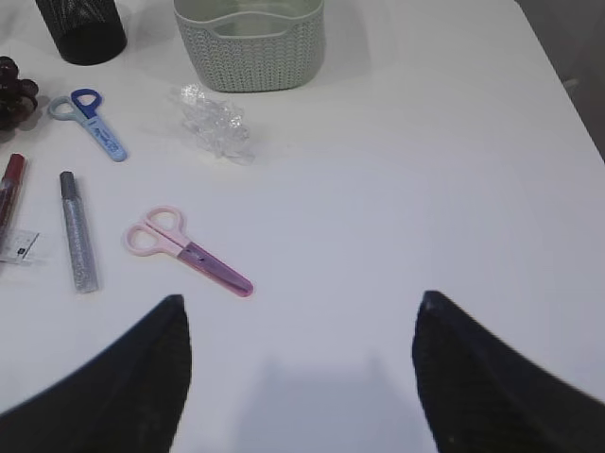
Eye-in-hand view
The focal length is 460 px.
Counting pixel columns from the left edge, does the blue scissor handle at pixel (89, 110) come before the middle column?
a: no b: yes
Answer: b
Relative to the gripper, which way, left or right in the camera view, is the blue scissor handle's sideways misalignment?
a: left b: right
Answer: a
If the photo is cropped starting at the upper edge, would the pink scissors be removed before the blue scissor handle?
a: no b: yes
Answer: a
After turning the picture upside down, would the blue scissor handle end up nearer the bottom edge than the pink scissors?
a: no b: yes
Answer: b
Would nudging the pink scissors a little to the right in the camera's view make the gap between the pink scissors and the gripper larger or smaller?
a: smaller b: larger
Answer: a
